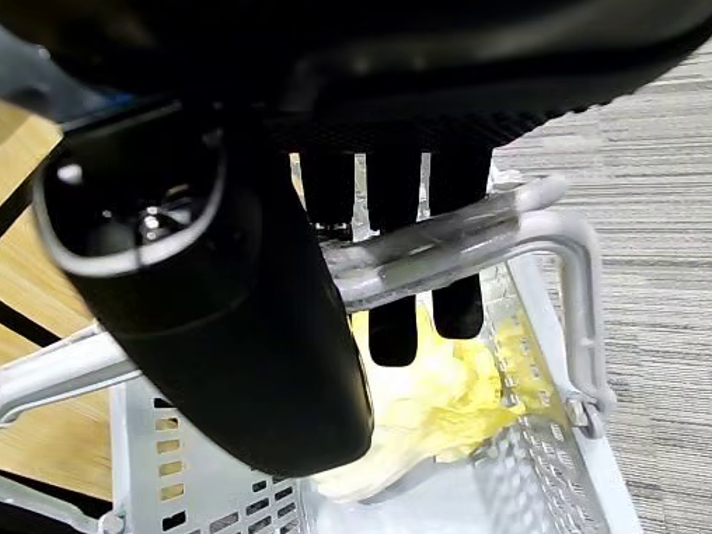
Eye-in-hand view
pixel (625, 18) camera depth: 0.05 m
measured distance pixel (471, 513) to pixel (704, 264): 0.60 m
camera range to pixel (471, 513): 0.35 m
